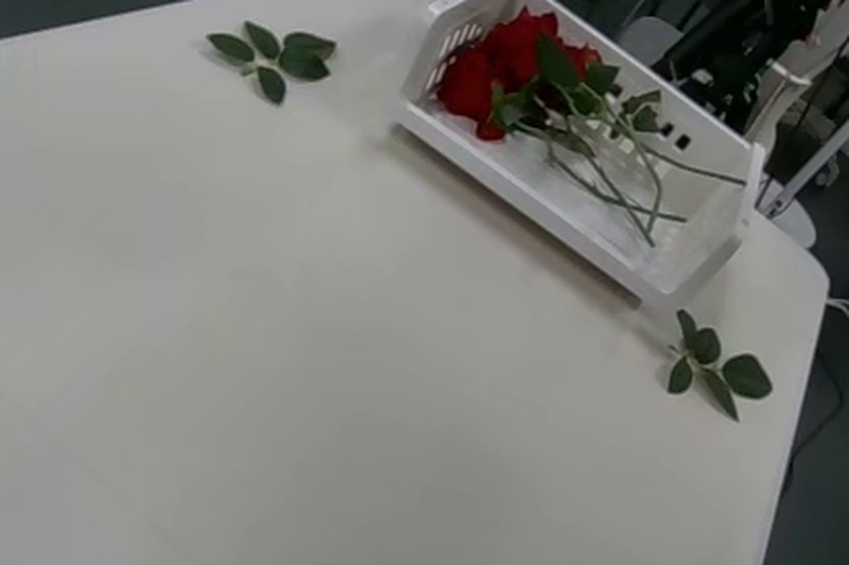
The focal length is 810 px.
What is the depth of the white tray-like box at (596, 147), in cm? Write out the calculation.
Actual span ~ 36.0 cm
Edges: (428, 23), (734, 250)
Span in the image = sqrt((734 - 428)**2 + (250 - 23)**2) = 381 px
Depth = focal length * actual span / span in the image = 810 * 36.0 / 381 = 76.5 cm
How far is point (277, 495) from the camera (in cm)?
48.8
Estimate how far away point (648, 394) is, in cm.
73.2
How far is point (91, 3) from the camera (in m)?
1.998
